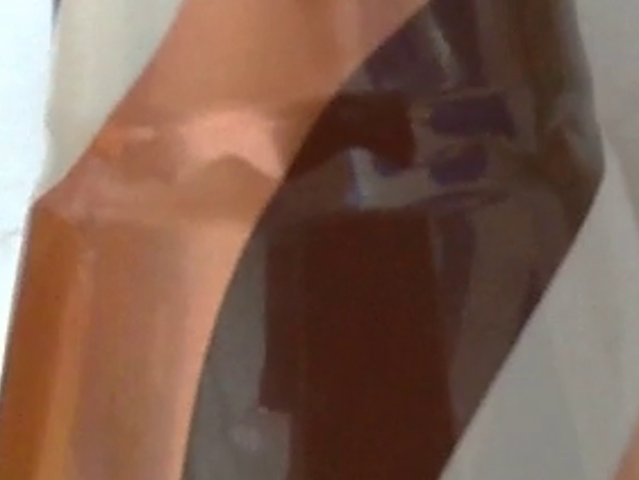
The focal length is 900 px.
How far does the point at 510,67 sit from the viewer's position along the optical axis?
0.06 metres

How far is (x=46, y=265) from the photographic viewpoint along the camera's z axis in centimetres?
6.4

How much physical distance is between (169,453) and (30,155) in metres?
0.06

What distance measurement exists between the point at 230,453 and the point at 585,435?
0.078 feet

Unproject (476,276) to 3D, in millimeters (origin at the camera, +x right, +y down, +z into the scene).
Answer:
(10, 2, 59)

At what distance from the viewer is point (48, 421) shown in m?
0.06

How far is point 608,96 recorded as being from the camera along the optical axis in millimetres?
93

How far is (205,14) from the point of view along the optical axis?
60mm

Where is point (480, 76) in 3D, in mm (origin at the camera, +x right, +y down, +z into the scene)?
(12, -12, 63)

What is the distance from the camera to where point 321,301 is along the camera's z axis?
0.06 m

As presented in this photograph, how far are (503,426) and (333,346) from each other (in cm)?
1.2

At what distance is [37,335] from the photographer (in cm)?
6.4

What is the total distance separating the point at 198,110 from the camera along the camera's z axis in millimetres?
60

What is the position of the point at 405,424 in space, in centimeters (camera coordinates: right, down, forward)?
(0.5, 1.1, 5.7)

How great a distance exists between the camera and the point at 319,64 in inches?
2.34

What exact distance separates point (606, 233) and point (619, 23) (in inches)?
1.37
